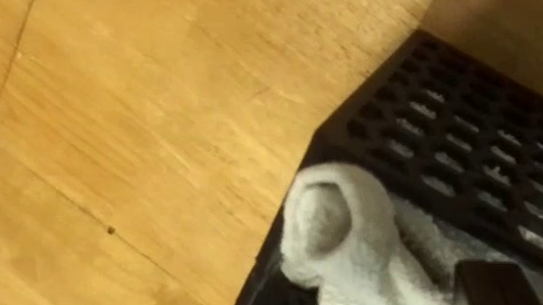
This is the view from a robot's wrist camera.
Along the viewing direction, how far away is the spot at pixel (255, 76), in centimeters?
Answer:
34.9 centimeters.
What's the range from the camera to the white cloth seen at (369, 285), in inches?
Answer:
6.8 inches.
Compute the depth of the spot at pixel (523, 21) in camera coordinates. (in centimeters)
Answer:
29.0 centimeters.
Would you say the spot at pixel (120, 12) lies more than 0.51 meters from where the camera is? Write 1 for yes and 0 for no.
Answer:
0
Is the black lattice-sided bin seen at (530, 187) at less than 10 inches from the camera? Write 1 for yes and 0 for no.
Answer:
1
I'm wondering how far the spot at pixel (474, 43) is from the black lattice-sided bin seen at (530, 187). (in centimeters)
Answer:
10.2 centimeters.
